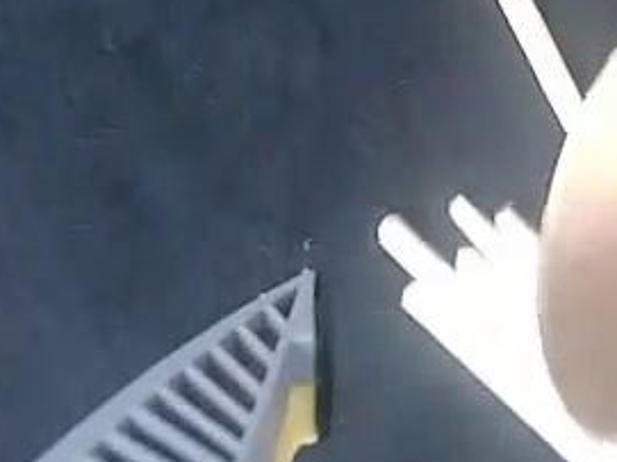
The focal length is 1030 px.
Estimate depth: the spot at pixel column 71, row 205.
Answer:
21.3 cm
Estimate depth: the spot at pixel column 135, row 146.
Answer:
20.7 cm
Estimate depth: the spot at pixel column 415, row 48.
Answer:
19.2 cm
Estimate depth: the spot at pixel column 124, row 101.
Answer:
20.4 cm
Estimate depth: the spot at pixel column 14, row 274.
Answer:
22.0 cm
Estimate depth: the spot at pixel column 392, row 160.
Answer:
20.0 cm
